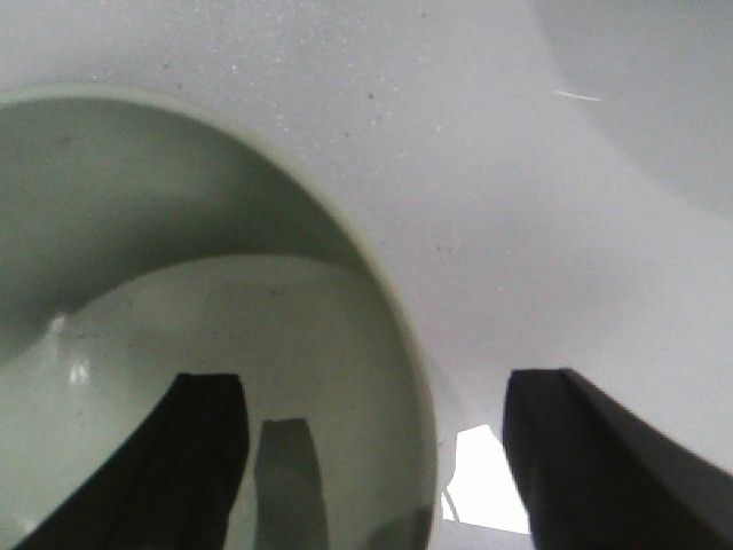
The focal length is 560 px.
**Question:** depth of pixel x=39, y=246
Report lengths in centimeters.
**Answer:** ~14.8 centimeters

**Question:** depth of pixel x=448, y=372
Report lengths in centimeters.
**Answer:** ~16.0 centimeters

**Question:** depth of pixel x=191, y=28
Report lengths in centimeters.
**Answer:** ~16.1 centimeters

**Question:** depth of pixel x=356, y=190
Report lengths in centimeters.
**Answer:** ~16.0 centimeters

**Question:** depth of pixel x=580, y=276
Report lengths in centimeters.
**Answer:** ~15.8 centimeters

